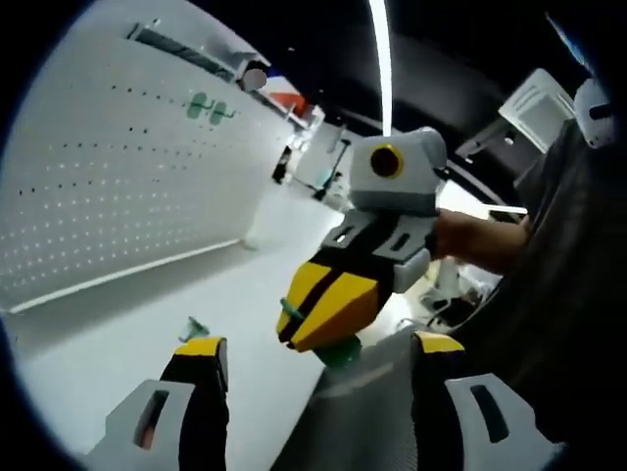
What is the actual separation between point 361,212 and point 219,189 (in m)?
0.358

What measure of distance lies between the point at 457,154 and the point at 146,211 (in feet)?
16.237

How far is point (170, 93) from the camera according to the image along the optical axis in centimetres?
18.8

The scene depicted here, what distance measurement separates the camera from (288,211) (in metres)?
1.197

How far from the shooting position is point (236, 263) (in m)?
0.505

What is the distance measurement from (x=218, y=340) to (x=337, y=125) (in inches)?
221.92

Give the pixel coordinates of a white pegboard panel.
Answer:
(126, 168)

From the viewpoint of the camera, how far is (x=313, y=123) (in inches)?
179.80

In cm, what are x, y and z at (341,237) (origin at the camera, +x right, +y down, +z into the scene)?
(1.9, -0.2, 15.4)

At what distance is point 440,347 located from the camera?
7.6 centimetres

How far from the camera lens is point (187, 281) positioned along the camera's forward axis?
357 mm

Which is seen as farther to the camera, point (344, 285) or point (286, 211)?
point (286, 211)

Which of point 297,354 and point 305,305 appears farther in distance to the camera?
point 297,354

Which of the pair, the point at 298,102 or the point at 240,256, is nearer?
the point at 240,256

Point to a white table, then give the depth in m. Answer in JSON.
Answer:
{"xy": [265, 339], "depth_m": 0.335}

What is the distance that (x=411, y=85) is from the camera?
226.9 centimetres

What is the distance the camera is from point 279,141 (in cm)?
51.0

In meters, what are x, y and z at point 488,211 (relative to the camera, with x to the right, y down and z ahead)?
(4.206, -0.697, 3.770)

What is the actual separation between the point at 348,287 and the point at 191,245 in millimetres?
441
